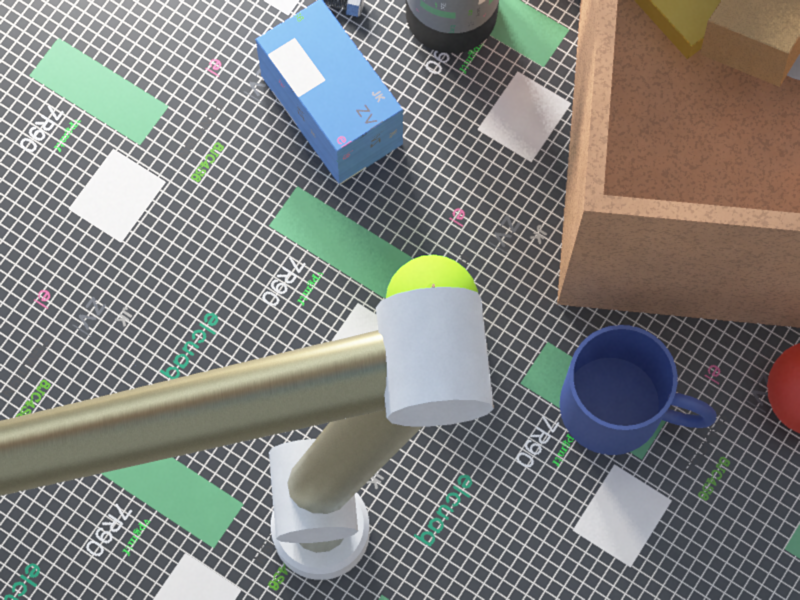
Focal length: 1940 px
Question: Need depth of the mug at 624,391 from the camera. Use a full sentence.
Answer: In this image, the depth of the mug at 624,391 is roughly 4.9 ft.

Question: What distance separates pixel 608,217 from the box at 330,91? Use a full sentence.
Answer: Pixel 608,217 and the box at 330,91 are 0.9 ft apart.

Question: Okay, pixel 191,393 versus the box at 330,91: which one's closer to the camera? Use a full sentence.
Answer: Of pixel 191,393 and the box at 330,91, nearest the camera position is pixel 191,393.

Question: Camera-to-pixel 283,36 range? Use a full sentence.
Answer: The camera is separated from pixel 283,36 by 5.0 ft.

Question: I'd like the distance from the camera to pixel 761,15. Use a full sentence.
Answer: From where the picture was taken, pixel 761,15 is about 4.9 ft away.

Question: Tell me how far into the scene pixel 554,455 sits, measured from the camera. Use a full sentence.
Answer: The distance from the camera to pixel 554,455 is 4.9 ft.

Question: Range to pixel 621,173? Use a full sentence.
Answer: In this image, the depth of pixel 621,173 is roughly 5.1 ft.

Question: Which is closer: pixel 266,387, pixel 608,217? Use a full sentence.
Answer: Out of pixel 266,387 and pixel 608,217, closest to the camera is pixel 266,387.

